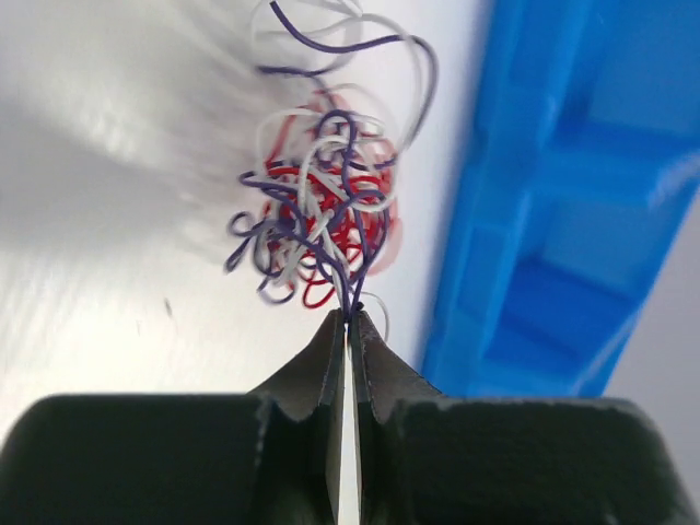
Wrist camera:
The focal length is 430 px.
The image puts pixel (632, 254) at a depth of 0.419 m.
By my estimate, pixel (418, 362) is 0.368 m from the camera.
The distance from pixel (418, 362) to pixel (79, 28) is 0.318 m.
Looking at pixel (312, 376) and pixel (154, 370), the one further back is pixel (154, 370).
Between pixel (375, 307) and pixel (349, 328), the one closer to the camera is pixel (349, 328).
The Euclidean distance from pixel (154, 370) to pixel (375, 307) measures 0.146 m.
